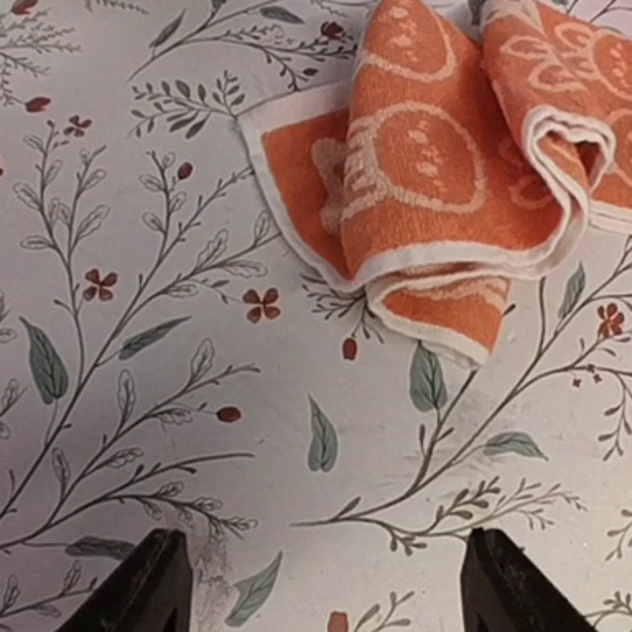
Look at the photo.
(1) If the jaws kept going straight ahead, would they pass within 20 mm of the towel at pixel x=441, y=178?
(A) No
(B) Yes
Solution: (A) No
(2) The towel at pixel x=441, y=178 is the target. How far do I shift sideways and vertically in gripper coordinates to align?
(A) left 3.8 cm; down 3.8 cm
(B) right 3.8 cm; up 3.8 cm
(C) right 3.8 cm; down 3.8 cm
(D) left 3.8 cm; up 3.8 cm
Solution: (B) right 3.8 cm; up 3.8 cm
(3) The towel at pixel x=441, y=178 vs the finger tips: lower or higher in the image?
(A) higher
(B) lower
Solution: (A) higher
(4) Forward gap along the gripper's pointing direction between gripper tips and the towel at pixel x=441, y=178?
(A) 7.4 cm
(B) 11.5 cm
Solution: (B) 11.5 cm
